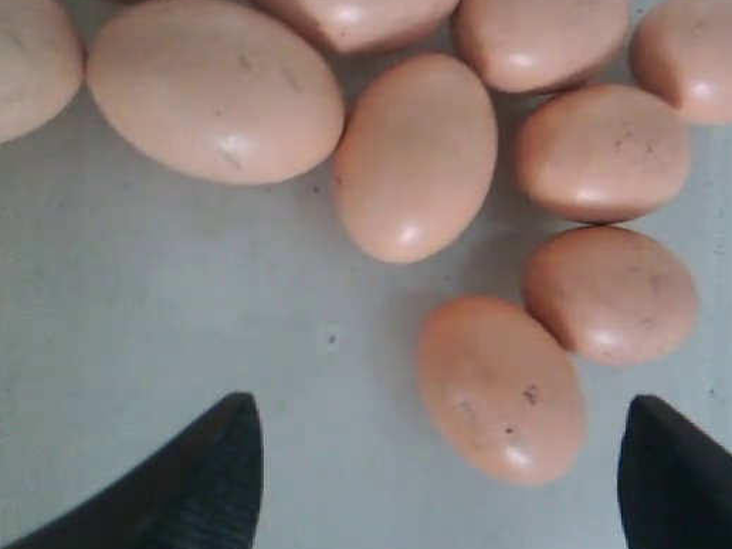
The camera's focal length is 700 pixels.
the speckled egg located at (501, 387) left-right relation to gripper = right
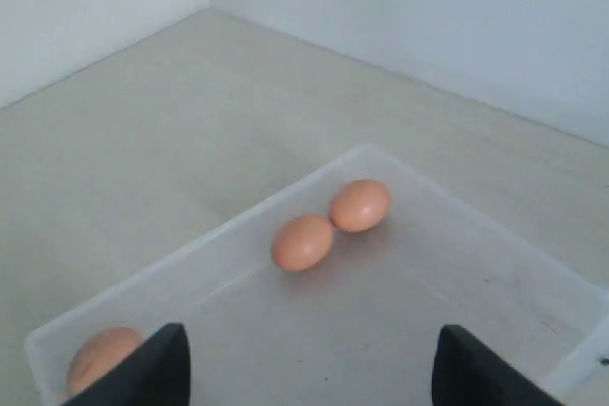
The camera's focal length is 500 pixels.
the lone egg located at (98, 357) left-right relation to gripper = left
